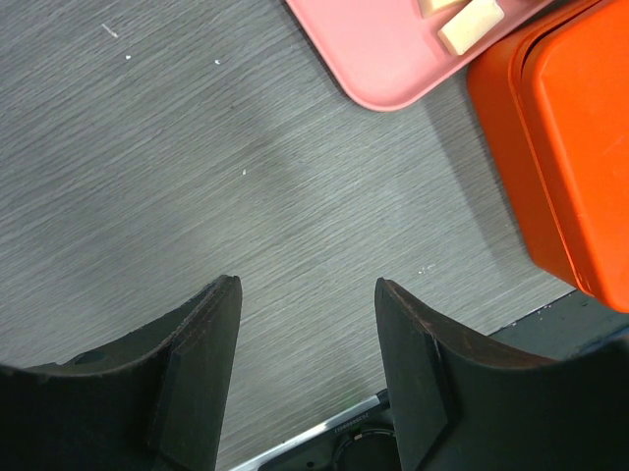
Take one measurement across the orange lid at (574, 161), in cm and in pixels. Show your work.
Actual size ~ 15.4 cm
Endpoints: (574, 19), (574, 272)
Size in pixels = 272 - 19 = 253 px
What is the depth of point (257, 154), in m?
0.266
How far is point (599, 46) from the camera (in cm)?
19.6
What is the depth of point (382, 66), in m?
0.253
